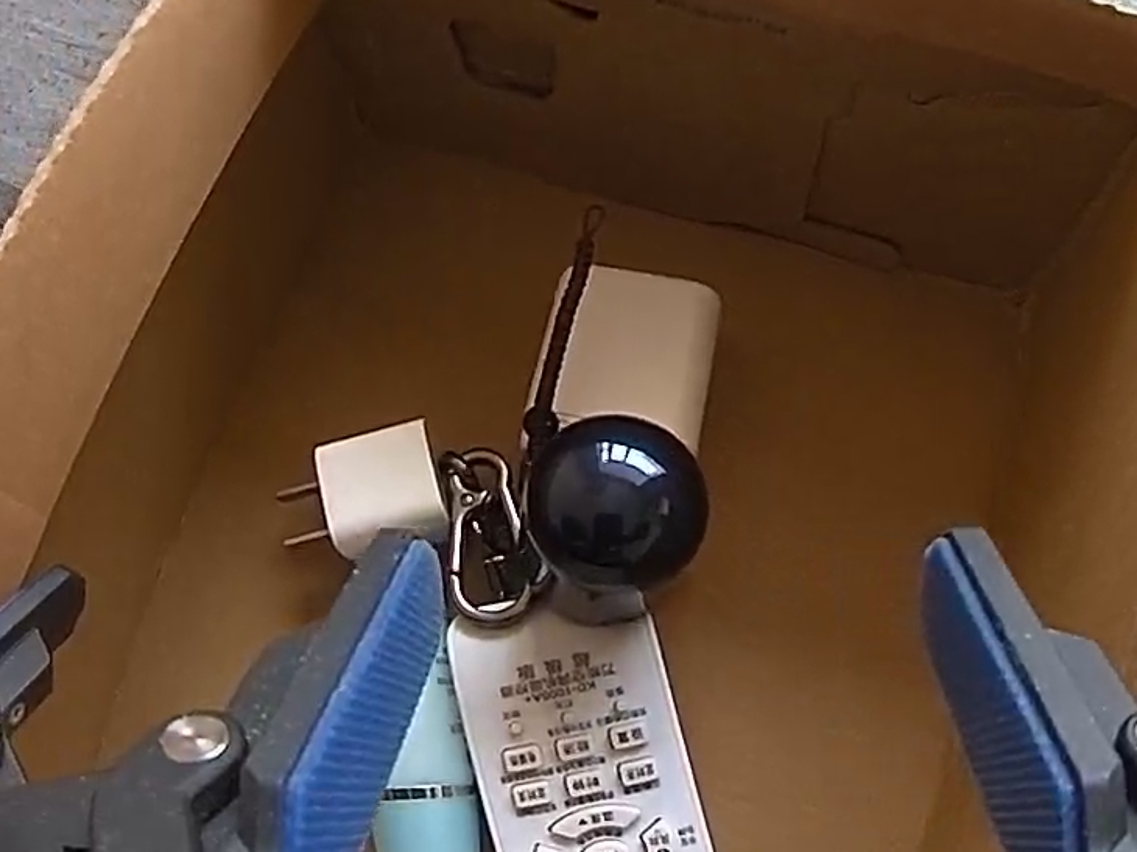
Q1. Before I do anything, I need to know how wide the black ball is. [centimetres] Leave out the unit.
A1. 3.6

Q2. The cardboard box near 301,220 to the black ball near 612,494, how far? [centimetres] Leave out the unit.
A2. 13.8

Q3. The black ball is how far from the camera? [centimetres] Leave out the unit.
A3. 18.4

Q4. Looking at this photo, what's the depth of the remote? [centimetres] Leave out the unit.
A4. 19.6

